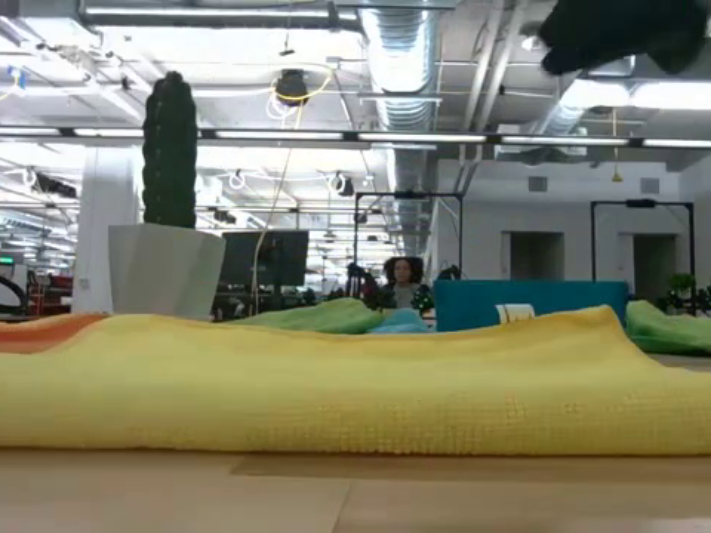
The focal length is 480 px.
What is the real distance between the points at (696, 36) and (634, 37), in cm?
5.3
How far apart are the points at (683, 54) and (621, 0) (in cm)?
9.9
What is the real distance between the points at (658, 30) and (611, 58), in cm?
2.6
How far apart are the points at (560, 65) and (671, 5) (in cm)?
6.7
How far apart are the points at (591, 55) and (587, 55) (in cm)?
0.2
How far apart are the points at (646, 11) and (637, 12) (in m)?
0.005
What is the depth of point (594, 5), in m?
0.227
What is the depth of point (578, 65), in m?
0.270
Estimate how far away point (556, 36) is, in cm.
23.8
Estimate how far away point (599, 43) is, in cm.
26.6
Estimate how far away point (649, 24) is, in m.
0.262
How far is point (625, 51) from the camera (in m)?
0.265
